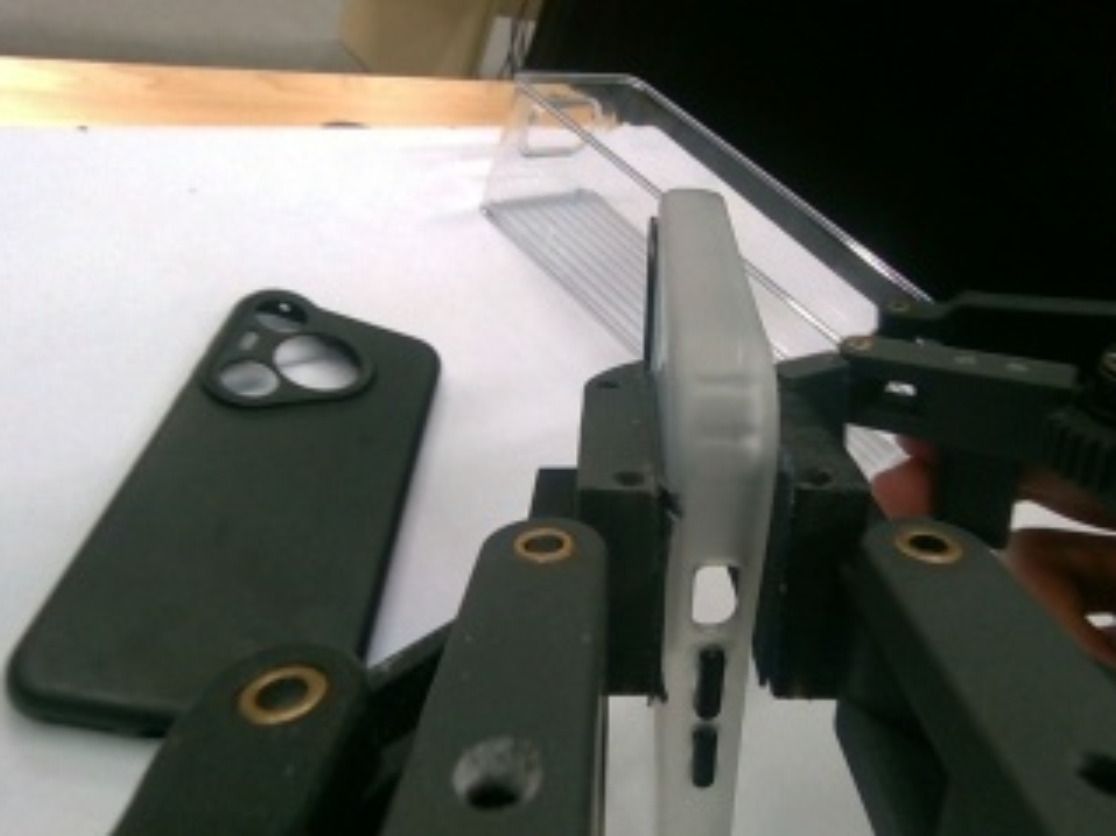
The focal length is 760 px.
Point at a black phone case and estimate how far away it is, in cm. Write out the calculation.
Location: (229, 561)
Opposite edges: (134, 469), (369, 621)
Apparent size = √((369 − 134)² + (621 − 469)²) = 280 px
True size ≈ 8.0 cm
Distance = focal length × true size ÷ apparent size = 760 × 8.0 ÷ 280 = 21.7 cm
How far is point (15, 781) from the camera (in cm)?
16.4
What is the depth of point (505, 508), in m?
0.270
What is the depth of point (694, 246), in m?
0.113
